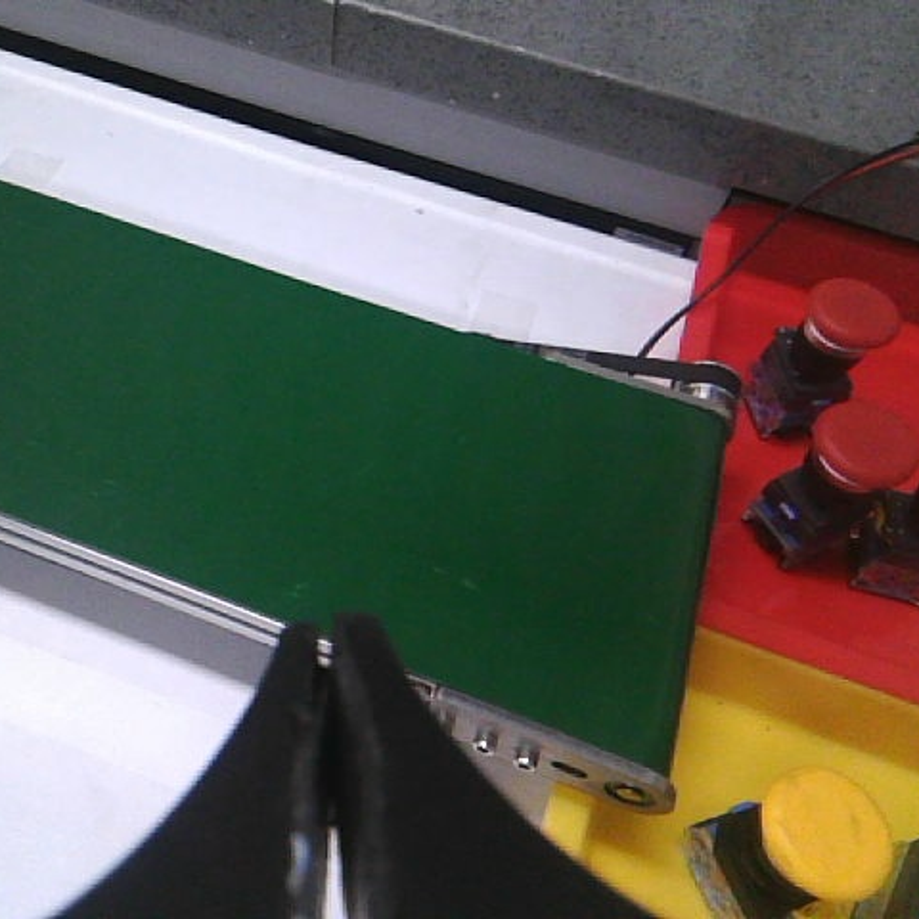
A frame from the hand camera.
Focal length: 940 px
Q: Of the yellow tray near 749,736 and the yellow button near 829,833, which would the gripper's fingertips have to travel farther to reach?
A: The yellow tray.
Q: In which horizontal direction must the red tray near 759,596 be translated to be centred in the frame?
A: Left.
Q: Measured against the red tray near 759,596, does the green belt near 196,383 sit left or right in the frame?
A: Left.
Q: Should the red tray near 759,596 go down or up in the frame in order to reach the yellow tray near 749,736?
A: Down.
Q: As seen in the frame, should the yellow button near 829,833 be carried up or down to reach the green belt near 196,383?
A: Up.
